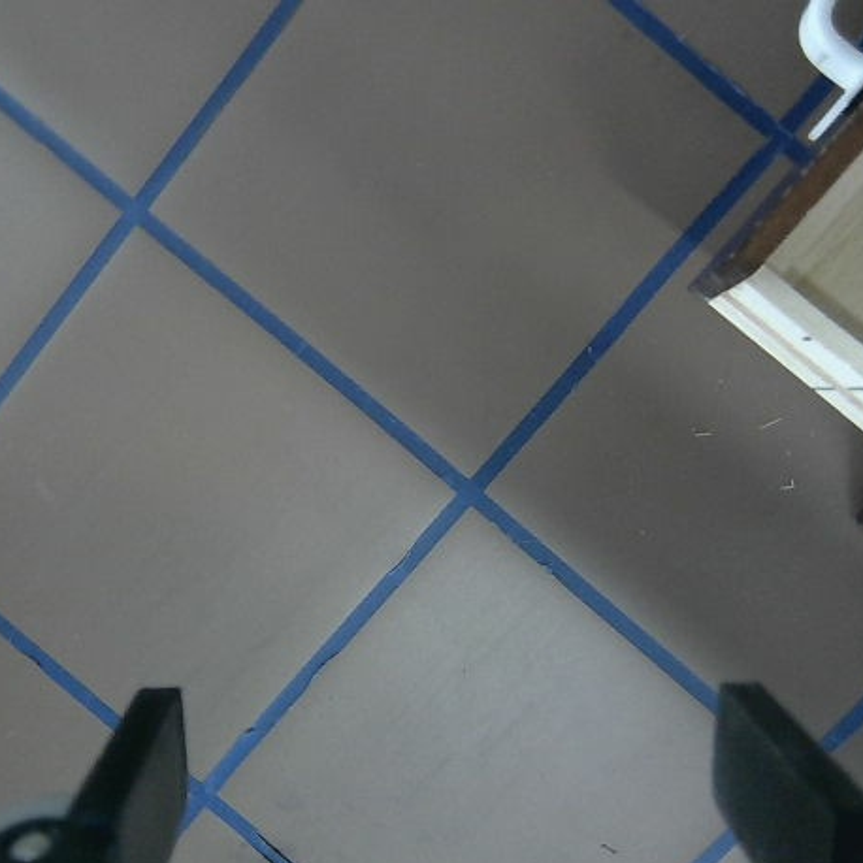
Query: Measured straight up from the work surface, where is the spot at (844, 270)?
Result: approx. 115 mm
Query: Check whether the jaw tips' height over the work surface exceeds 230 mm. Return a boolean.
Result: true
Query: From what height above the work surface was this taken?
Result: approx. 468 mm
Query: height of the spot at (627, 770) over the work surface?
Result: approx. 0 mm
